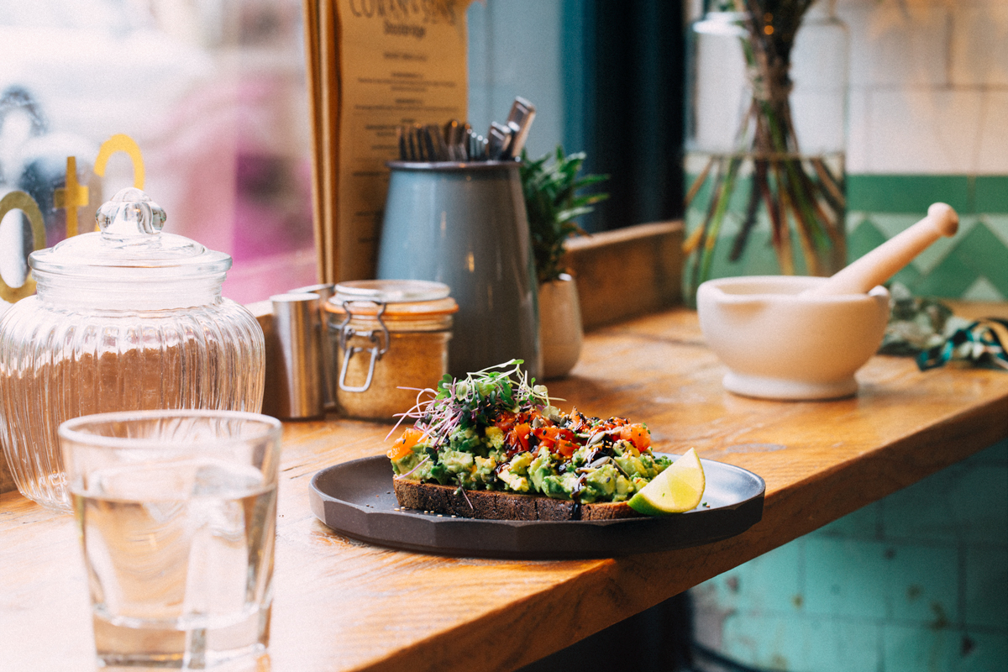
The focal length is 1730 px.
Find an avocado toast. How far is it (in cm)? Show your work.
Location: (517, 454)
Edge pixels: (396, 441), (670, 464)
Apparent size = √((670 - 396)² + (464 - 441)²) = 275 px
True size ≈ 15.4 cm
Depth = focal length × true size / apparent size = 1730 × 15.4 / 275 = 96.9 cm
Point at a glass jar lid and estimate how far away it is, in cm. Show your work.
Location: (129, 246)
Edge pixels: (32, 252), (230, 258)
Apparent size = √((230 - 32)² + (258 - 252)²) = 198 px
True size ≈ 11.6 cm
Depth = focal length × true size / apparent size = 1730 × 11.6 / 198 = 101.4 cm
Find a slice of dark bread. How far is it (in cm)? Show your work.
Location: (501, 505)
Edge pixels: (396, 495), (638, 515)
Apparent size = √((638 - 396)² + (515 - 495)²) = 243 px
True size ≈ 13.4 cm
Depth = focal length × true size / apparent size = 1730 × 13.4 / 243 = 95.4 cm
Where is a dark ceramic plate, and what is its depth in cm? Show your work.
Location: (422, 532)
Edge pixels: (312, 508), (756, 520)
Apparent size = √((756 - 312)² + (520 - 508)²) = 444 px
True size ≈ 24.2 cm
Depth = focal length × true size / apparent size = 1730 × 24.2 / 444 = 94.3 cm
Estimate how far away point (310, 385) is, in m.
1.254
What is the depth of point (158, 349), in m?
1.010
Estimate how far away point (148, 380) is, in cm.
101.2
